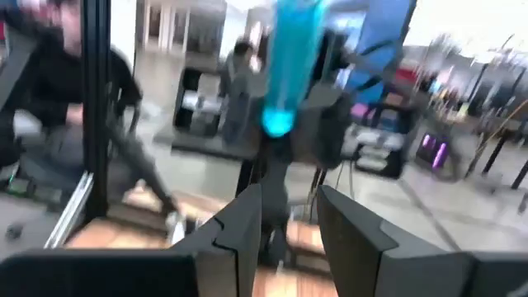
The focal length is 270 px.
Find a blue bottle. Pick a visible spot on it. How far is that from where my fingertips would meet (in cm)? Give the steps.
Where the fingertips would meet: pixel (290, 194), depth ≈ 10.9 cm
Blue bottle: pixel (299, 30), depth ≈ 10.8 cm
Ahead = object depth − fingertip depth = 10.8 − 10.9 = -0.1 cm
Right of the fingertips ≈ 0.4 cm
Down from the fingertips ≈ -6.7 cm
Distance = √(ahead² + right² + down²) = √((-0.1)² + 0.4² + (-6.7)²) = 6.7 cm
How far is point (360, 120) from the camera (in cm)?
20.9
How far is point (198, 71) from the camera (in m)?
0.215
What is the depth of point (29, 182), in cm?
61.6
